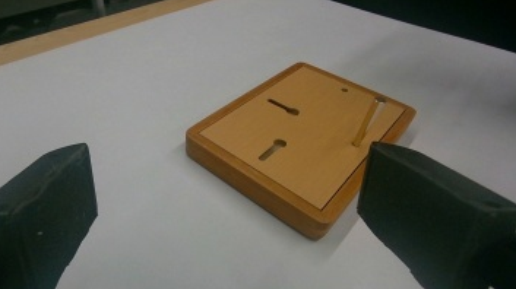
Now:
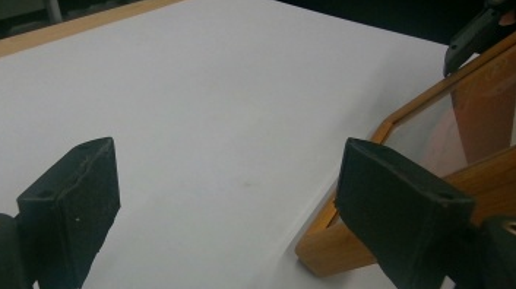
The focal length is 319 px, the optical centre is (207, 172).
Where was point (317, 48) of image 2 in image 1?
[360, 49]
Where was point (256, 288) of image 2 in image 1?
[287, 270]
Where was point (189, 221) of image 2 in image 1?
[229, 205]
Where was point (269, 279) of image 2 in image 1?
[300, 263]
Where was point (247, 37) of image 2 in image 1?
[290, 35]
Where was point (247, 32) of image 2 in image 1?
[290, 30]
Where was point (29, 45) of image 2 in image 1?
[86, 36]
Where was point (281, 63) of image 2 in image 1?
[322, 62]
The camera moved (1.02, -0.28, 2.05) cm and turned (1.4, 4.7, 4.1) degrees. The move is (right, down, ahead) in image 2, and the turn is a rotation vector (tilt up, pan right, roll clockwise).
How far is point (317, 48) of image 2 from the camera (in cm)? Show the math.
Match in image 1: (360, 49)
Lens distortion: small
Corrected for the turn = (360, 49) rotated by (-1.4, -4.7, -4.1) degrees = (319, 53)
Disparity in y = 53 - 48 = 5 px, too small to triangulate
Depth ≈ 41.0 cm
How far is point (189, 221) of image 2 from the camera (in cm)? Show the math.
Match in image 1: (229, 205)
Lens distortion: small
Corrected for the turn = (229, 205) rotated by (-1.4, -4.7, -4.1) degrees = (205, 212)
Disparity in x = 205 - 189 = 16 px
Pixels from centre = 205 - 207 = -2 px
Depth = (focal length * move right - pixels from centre * move ahead) / disparity = (319 * 1.02 - (-2) * 2.05) / 16 = (325.38 - (-4.1)) / 16 = 329.48 / 16 = 20.6 cm
